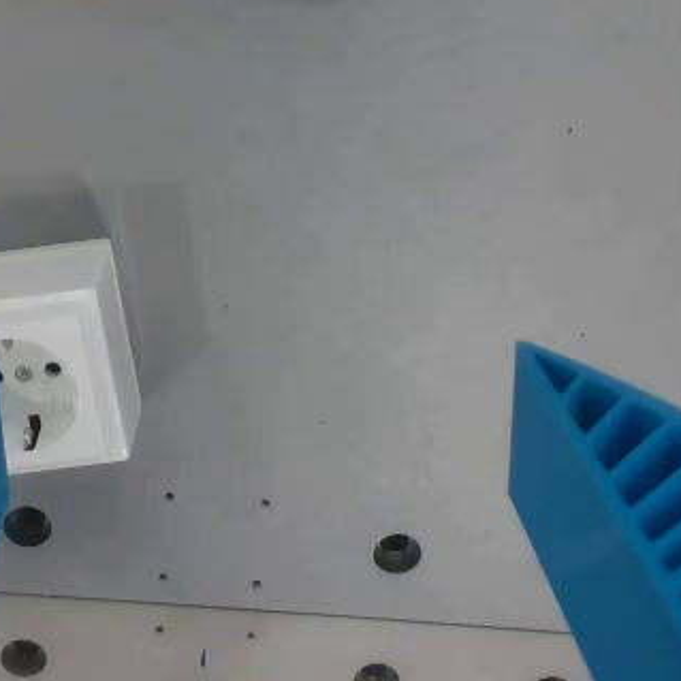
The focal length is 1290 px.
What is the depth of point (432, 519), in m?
0.48
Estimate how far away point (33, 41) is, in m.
0.41
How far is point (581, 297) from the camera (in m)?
0.45
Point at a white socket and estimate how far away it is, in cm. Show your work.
Location: (43, 306)
Edge pixels: (8, 253), (35, 469)
Span in the image = sqrt((35 - 8)^2 + (469 - 253)^2) = 218 px
True span: about 7.2 cm
Depth = focal length * true span / span in the image = 1290 * 7.2 / 218 = 42.6 cm
